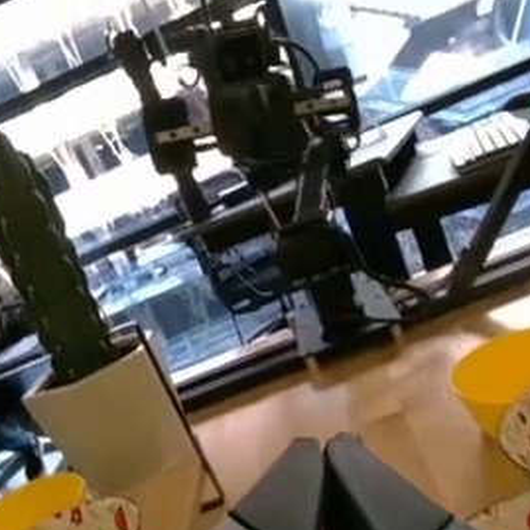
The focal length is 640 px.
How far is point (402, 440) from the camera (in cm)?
53.3
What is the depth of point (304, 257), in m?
0.739
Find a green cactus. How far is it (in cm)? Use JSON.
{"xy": [30, 239], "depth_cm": 58.4}
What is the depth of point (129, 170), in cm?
317.4
